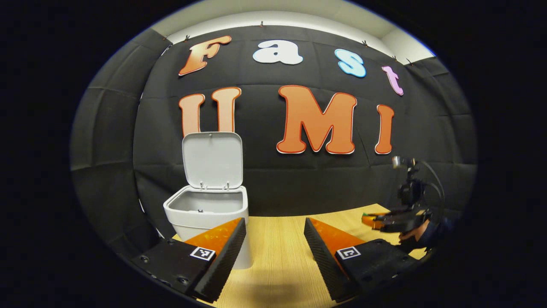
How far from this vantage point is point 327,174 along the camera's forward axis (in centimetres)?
62.3

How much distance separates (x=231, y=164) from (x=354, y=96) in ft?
2.169

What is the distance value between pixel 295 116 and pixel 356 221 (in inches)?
26.11

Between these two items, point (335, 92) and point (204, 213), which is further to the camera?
point (335, 92)

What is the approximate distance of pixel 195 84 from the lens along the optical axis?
0.514m

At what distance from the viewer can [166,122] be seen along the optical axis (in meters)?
0.540

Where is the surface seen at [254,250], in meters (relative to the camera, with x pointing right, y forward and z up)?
(-0.074, 0.418, -0.421)

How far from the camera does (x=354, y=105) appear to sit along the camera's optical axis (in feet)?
1.743

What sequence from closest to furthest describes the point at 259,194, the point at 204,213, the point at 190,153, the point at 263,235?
1. the point at 204,213
2. the point at 190,153
3. the point at 263,235
4. the point at 259,194

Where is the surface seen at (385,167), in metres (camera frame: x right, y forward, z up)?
(0.673, 0.615, -0.073)

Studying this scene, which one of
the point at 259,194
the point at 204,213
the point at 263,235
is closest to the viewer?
the point at 204,213

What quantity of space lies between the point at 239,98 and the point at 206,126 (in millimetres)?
211

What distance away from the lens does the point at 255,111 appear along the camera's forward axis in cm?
54.8

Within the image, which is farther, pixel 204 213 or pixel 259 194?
pixel 259 194

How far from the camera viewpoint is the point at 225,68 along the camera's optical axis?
1.658 feet

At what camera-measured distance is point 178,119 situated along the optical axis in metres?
0.554

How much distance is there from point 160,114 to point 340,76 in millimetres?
966

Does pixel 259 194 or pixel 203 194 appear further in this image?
pixel 259 194

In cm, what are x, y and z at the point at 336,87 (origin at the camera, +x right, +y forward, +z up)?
(30.5, 52.4, 37.6)

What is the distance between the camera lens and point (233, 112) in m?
0.543

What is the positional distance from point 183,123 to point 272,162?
1.623ft

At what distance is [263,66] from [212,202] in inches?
27.76

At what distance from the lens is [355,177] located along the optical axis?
0.624 metres
